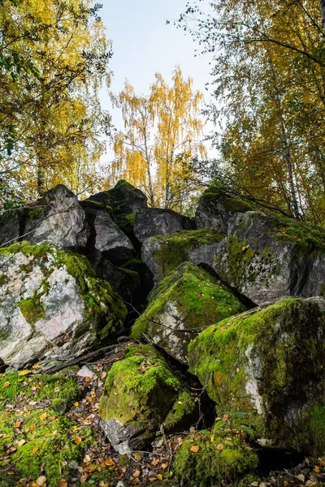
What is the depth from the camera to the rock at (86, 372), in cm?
459.4
